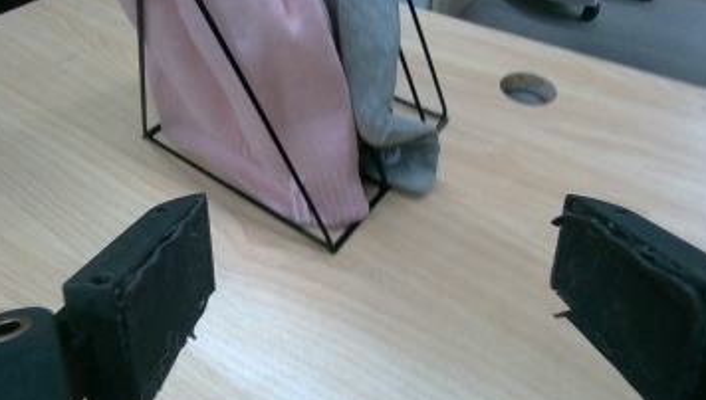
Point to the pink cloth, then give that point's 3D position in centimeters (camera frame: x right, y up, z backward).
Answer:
[252,78], at (-5.0, 6.1, -21.4)

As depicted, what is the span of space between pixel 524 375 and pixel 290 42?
204 mm

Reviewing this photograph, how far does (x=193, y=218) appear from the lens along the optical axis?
85mm

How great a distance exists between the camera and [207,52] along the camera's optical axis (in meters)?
0.22

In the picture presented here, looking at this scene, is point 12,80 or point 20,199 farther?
point 12,80

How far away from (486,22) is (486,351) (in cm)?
162.5

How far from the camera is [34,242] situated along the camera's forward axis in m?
0.28

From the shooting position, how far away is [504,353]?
0.23 m

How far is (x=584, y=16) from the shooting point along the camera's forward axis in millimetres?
1629

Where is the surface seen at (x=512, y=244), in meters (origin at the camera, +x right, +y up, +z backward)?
(0.102, -0.028, -0.279)

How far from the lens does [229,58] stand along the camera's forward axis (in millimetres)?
205

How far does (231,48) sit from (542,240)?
0.721ft

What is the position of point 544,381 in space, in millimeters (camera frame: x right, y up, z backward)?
(98, -93, -225)

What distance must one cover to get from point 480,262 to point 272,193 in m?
0.14

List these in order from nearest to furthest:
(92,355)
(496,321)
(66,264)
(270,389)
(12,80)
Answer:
(92,355) < (270,389) < (496,321) < (66,264) < (12,80)

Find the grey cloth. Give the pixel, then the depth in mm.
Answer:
(371, 60), 219 mm

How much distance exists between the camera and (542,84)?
15.57 inches

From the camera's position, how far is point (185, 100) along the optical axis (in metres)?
0.27

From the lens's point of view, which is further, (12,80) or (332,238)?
(12,80)
